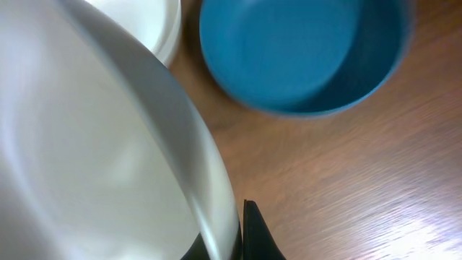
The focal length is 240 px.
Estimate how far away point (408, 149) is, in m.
0.243
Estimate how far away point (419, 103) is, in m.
0.249
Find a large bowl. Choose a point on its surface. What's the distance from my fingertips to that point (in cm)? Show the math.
Where the fingertips would meet: pixel (228, 215), depth ≈ 9.5 cm
Large bowl: pixel (302, 55), depth ≈ 27.6 cm
Forward = object depth − fingertip depth = 27.6 − 9.5 = 18.1 cm
Right of the fingertips ≈ 8.7 cm
Down from the fingertips ≈ -12.2 cm
Total distance = √(forward² + right² + down²) = √(18.1² + 8.7² + (-12.2)²) = 23.5 cm
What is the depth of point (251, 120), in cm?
27.1
